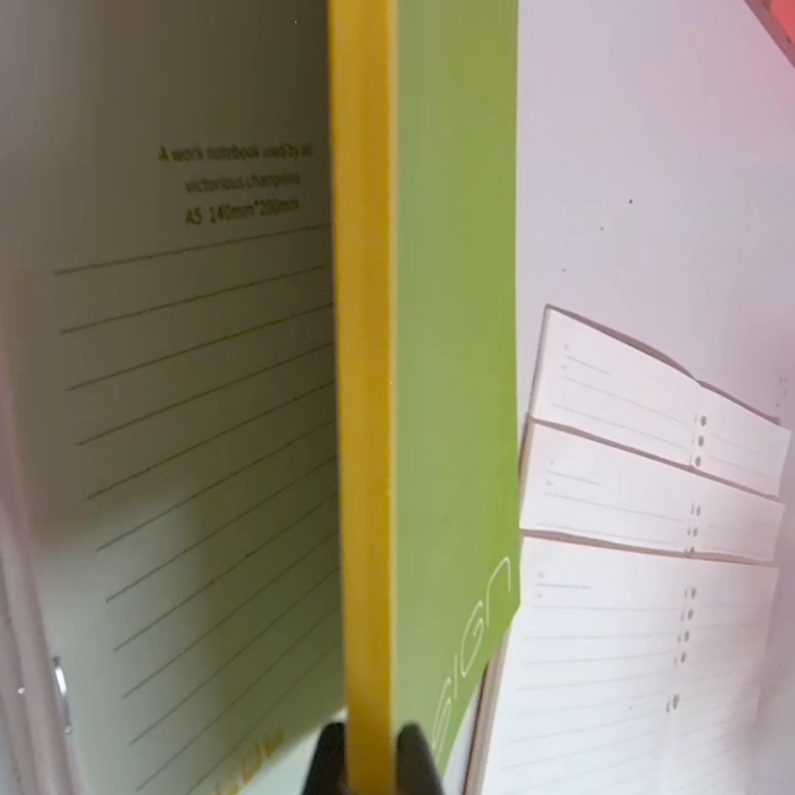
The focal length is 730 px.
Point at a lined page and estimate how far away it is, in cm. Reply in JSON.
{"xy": [609, 389], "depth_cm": 28.9}
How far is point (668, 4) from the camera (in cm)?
31.3
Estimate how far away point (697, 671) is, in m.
0.381
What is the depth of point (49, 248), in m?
0.107
